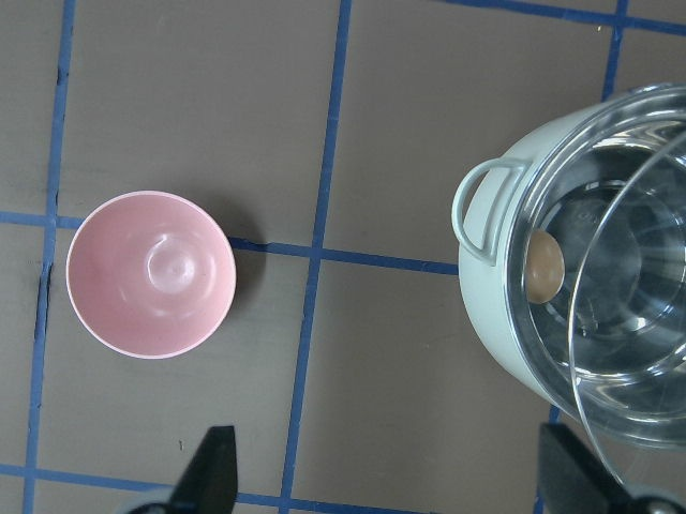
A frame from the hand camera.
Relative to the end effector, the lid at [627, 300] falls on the right.
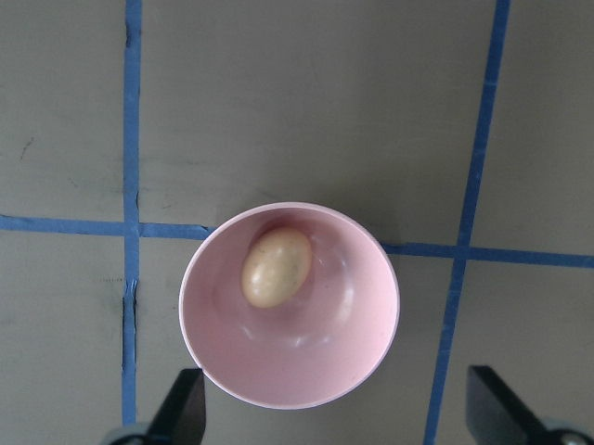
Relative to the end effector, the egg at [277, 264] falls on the left.
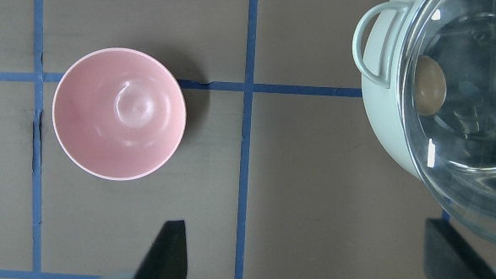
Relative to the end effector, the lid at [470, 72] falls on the right.
